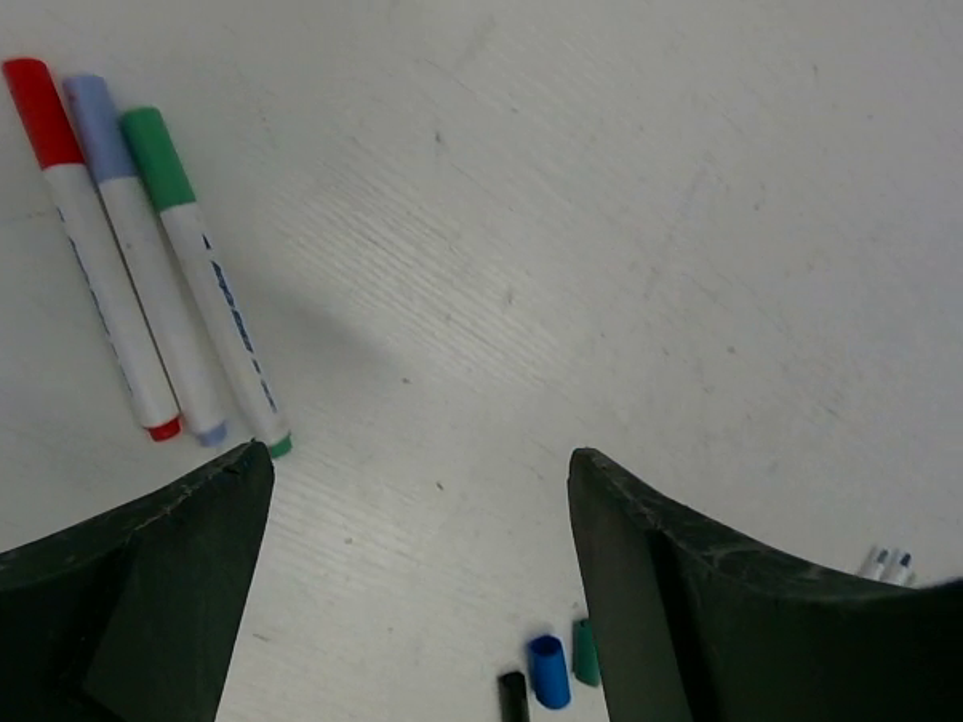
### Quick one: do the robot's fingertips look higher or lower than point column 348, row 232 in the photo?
The robot's fingertips are lower in the photo.

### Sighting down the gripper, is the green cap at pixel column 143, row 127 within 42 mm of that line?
no

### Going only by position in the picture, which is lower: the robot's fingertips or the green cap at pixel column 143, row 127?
The robot's fingertips are lower in the picture.

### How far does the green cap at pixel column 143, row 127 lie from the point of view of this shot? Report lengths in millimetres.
The depth is 193 mm.

